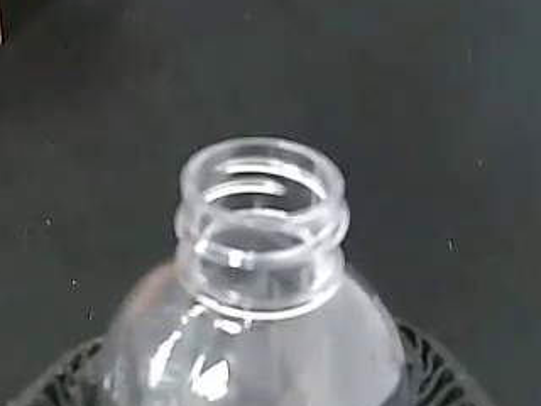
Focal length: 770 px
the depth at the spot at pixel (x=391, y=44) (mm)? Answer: Looks like 295 mm.
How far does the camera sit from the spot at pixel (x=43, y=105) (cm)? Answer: 25.9 cm.
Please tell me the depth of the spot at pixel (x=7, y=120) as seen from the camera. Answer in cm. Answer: Depth: 25.5 cm.
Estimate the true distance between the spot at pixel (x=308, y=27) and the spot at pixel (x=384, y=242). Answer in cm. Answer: Estimated: 8.4 cm.
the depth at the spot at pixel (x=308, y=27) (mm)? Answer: Roughly 288 mm from the viewpoint.
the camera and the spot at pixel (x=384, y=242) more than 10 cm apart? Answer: yep
